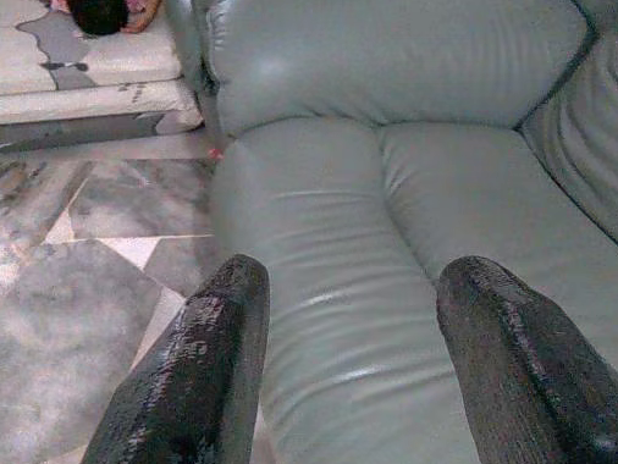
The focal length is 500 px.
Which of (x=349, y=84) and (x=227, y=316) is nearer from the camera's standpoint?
(x=227, y=316)

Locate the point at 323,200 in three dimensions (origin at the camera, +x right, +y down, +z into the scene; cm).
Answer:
(1.8, -3.9, 63.3)

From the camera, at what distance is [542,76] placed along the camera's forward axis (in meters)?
0.808

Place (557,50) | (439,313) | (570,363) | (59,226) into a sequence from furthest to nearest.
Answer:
1. (59,226)
2. (557,50)
3. (439,313)
4. (570,363)

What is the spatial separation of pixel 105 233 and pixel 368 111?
0.734 meters

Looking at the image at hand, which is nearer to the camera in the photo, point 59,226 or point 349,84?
point 349,84

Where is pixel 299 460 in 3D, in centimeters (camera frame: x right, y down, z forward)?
(-0.9, 21.0, 45.0)

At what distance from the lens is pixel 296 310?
522 millimetres

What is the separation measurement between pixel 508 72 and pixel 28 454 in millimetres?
1001

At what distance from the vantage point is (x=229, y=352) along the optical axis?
0.067 metres

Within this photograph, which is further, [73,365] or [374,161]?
[73,365]

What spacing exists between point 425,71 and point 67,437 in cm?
83.9

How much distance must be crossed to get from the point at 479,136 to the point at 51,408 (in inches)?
34.26

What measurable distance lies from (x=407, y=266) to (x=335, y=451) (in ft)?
0.756

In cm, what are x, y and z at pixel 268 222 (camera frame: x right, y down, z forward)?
(-5.0, -1.1, 61.0)

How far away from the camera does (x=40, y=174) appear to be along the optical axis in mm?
1311

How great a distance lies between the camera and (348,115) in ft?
2.457

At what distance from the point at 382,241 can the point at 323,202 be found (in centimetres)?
9.2

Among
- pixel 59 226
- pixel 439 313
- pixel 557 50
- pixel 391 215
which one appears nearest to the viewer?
pixel 439 313

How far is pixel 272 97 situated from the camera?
0.703 metres

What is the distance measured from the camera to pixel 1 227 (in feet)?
3.842

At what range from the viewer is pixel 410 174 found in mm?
707

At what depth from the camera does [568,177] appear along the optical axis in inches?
28.60
